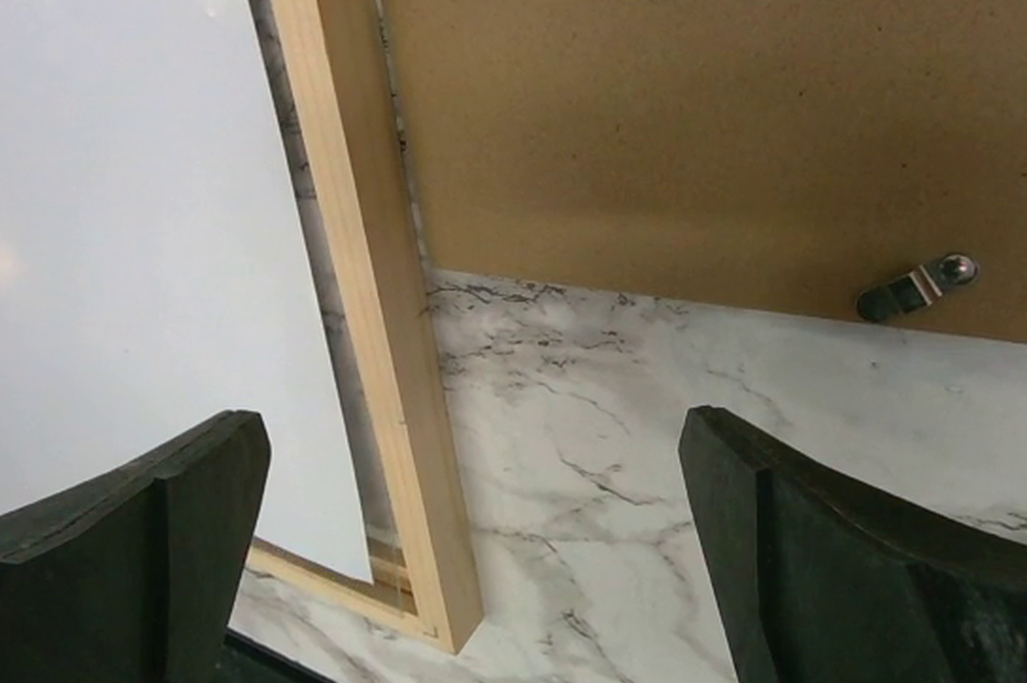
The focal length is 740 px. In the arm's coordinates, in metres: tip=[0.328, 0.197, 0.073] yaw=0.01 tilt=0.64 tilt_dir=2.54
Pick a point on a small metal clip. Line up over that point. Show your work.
Small metal clip: at (910, 293)
Where the gripper would land: (594, 307)
Gap right in the image: about 0.069 m
Gap up in the image: about 0.023 m
Image right, in the arm's axes = (cos(yaw), sin(yaw)) = (cos(0.01), sin(0.01)) = (1.000, 0.010)
Image up, in the arm's axes = (-sin(yaw), cos(yaw)) = (-0.010, 1.000)
Move = gap right * image right + gap up * image up = 0.069 * (1.000, 0.010) + 0.023 * (-0.010, 1.000) = (0.069, 0.024) m
New position = tip + move = (0.328, 0.197) + (0.069, 0.024) = (0.397, 0.221) m
Distance to move = sqrt(0.069^2 + 0.024^2) = 0.073 m
Lined up before moving (within 0.02 m)? 0.073 >= 0.02, so no
